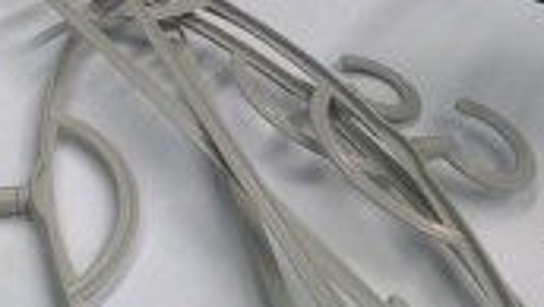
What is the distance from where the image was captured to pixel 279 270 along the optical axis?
1.073ft

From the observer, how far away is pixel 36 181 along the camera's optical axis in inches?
12.87

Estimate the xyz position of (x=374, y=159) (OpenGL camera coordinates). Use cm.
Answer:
(5.5, -0.2, -39.2)

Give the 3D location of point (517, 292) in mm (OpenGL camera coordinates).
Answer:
(115, -65, -356)

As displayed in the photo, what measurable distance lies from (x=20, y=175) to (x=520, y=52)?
0.380 metres

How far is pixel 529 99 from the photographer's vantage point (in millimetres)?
490

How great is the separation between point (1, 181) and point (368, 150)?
198mm

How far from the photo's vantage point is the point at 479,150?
43.7 centimetres

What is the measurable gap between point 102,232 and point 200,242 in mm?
47

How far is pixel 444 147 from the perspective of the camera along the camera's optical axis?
1.297 feet

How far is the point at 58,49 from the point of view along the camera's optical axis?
1.410ft

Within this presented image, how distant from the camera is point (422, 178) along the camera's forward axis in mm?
372

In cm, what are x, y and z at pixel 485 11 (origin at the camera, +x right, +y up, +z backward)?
(17.2, 11.8, -58.1)

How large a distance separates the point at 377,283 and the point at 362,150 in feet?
0.278

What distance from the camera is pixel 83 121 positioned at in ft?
1.256

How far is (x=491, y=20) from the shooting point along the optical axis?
570 millimetres

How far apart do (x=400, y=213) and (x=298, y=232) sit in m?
0.053

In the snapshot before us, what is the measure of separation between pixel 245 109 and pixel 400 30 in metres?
0.172
